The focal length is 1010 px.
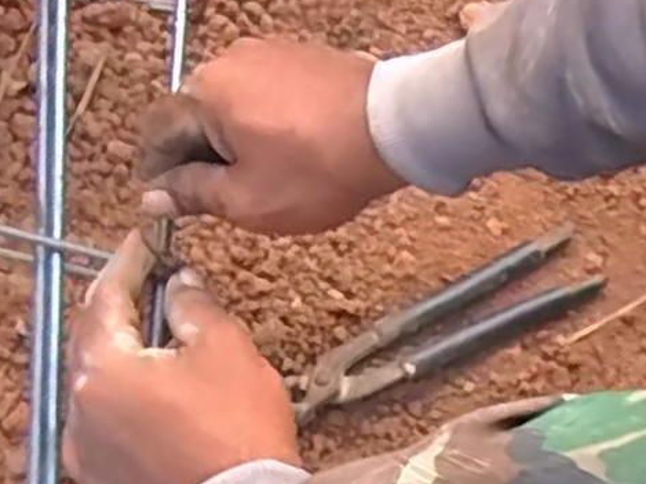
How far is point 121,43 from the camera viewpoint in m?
0.692

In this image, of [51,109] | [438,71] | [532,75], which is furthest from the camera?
[51,109]

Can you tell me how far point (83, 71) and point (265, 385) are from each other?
1.084 feet

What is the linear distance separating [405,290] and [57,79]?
0.248 metres

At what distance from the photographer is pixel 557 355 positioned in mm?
639

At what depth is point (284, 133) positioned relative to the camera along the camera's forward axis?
43.1cm

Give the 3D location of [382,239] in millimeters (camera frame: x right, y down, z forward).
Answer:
(39, -2, 654)

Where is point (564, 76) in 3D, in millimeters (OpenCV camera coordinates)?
(89, -61, 371)

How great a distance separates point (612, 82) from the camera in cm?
36.4

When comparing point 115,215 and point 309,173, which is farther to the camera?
point 115,215

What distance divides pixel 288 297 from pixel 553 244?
0.173 metres

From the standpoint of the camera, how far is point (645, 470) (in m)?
0.223

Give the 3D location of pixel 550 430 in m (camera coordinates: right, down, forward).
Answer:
(0.055, 0.046, 0.243)

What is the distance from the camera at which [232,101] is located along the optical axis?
0.437m

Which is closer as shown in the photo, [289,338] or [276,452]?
[276,452]

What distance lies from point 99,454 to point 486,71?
0.754ft

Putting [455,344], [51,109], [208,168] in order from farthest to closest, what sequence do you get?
[455,344]
[51,109]
[208,168]

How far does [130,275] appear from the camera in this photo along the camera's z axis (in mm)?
476

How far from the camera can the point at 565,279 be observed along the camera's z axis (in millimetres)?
652

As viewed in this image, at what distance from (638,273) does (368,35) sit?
242mm

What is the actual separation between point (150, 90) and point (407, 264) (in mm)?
208

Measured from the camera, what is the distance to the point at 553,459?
0.222m

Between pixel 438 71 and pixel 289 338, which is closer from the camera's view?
pixel 438 71
